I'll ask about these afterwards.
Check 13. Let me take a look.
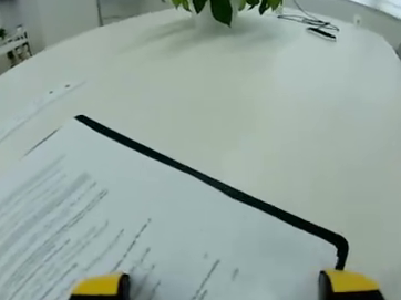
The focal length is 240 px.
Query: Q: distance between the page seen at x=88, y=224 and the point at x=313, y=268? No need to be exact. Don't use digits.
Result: fifteen centimetres
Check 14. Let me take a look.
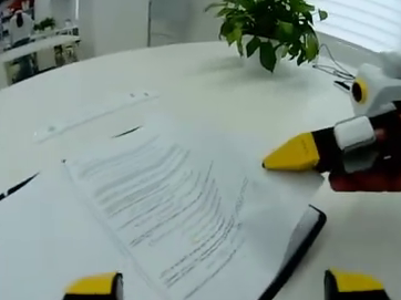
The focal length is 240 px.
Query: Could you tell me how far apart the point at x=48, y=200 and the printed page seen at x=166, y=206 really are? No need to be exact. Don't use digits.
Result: fifteen centimetres
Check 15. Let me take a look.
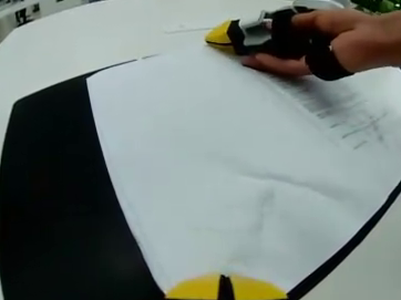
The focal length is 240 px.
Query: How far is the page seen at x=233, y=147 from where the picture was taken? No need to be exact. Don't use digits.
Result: eighteen centimetres
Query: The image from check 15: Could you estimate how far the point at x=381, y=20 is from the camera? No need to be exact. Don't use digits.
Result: fourteen centimetres
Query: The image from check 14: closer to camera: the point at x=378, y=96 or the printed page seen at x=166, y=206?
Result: the point at x=378, y=96
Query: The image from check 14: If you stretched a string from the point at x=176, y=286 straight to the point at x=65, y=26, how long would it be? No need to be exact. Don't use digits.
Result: six hundred nine centimetres
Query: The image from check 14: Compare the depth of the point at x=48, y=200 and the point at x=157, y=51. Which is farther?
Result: the point at x=157, y=51
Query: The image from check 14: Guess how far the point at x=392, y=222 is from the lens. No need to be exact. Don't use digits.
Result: twenty-three centimetres
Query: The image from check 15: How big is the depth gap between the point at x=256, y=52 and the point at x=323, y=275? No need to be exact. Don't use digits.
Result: fifteen centimetres
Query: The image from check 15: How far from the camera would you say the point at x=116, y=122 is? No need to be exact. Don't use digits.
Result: twenty centimetres
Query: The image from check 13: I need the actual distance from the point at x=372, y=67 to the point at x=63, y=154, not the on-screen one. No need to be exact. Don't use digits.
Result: sixty-four centimetres
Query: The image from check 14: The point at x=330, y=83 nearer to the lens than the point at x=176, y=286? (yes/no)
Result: no
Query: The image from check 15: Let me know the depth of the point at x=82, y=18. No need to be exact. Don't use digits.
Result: fifty-three centimetres
